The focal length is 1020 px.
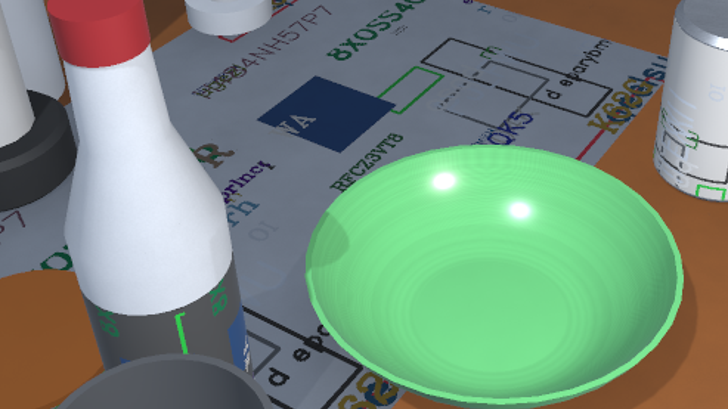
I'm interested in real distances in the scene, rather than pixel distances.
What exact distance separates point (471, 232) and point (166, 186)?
244mm

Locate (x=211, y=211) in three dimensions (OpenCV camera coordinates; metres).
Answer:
(-0.057, 0.003, 0.385)

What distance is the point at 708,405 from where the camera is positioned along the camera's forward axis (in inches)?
18.97

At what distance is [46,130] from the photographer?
24.59 inches

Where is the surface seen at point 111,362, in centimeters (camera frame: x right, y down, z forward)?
(-10.0, 6.2, 41.4)

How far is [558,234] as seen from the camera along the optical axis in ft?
1.84

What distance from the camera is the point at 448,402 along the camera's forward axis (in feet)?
1.46

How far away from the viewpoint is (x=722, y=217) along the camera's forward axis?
1.918ft

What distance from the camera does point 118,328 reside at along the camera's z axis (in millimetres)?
394

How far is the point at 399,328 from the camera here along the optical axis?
52.5cm

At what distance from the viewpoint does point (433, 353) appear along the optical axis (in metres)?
0.51

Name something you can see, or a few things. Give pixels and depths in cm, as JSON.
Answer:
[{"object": "coaster", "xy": [9, 349], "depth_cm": 53.0}]
